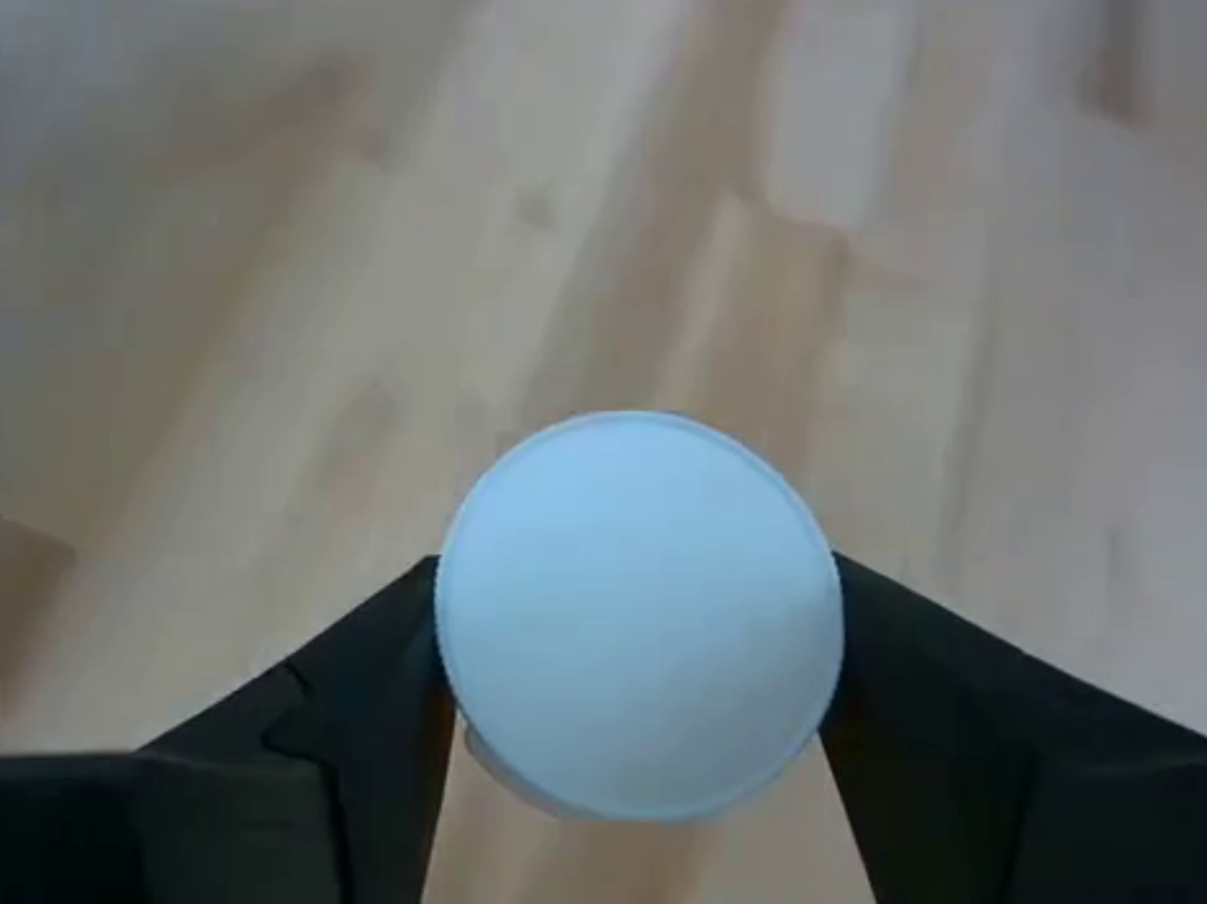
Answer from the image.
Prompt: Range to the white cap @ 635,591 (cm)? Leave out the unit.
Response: 9.1

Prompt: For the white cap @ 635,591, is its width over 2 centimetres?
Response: yep

